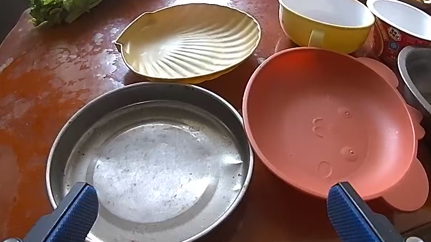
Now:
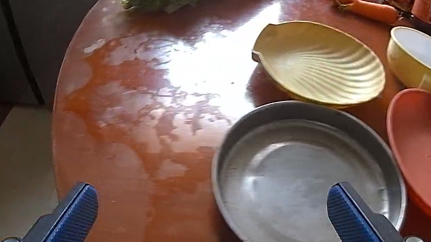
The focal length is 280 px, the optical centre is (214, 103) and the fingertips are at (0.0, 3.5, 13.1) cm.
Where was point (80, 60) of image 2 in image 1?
out of view
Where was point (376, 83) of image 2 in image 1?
[249, 50]
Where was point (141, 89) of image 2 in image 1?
[29, 96]
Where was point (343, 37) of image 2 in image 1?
[228, 10]
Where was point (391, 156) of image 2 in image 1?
[243, 125]
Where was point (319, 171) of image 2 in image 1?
[168, 149]
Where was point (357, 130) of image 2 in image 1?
[208, 102]
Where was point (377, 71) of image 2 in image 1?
[255, 37]
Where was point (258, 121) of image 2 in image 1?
[106, 108]
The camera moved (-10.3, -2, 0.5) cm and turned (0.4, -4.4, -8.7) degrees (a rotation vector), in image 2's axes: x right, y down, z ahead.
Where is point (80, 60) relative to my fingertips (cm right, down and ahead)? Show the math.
Match in image 1: out of view, so can't triangulate
Depth by eye ~ 28.9 cm
Right of the camera ~ -15.2 cm
Down from the camera ~ -4.9 cm
Offset = (right, down, depth) - fingertips = (-15.2, -4.9, 28.9) - (0.0, 3.5, 13.1) = (-15.2, -8.4, 15.8) cm
Would the fingertips close on that exact spot? no
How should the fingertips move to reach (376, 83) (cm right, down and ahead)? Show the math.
Match in image 1: (249, 50)
Lens distortion: too large to triangulate
Depth by eye ~ 24.7 cm
Right of the camera ~ 16.2 cm
Down from the camera ~ -2.1 cm
Offset = (right, down, depth) - fingertips = (16.2, -2.1, 24.7) - (0.0, 3.5, 13.1) = (16.2, -5.6, 11.6) cm
Would the fingertips close on that exact spot? no
